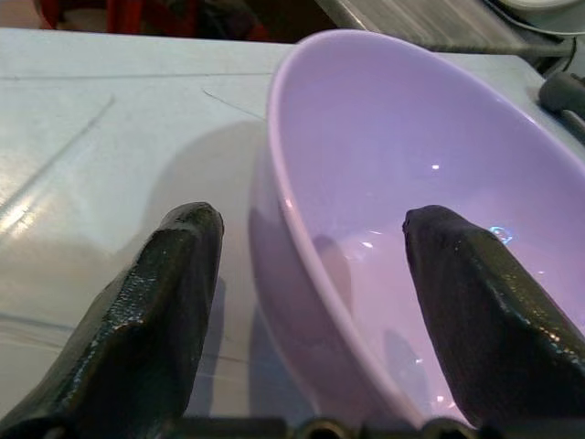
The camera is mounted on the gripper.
How far is the surface at 24,316 located from the surface at 143,49? Use meters.
approx 0.126 m
The surface at 393,30 or the surface at 217,333, farther from camera?
The surface at 393,30 is further away.
Depth to the surface at 24,316, please. Use meters.
I'd say 0.092 m.
For this image, determine the depth of the surface at 468,409. Use meters.
Estimated at 0.069 m.
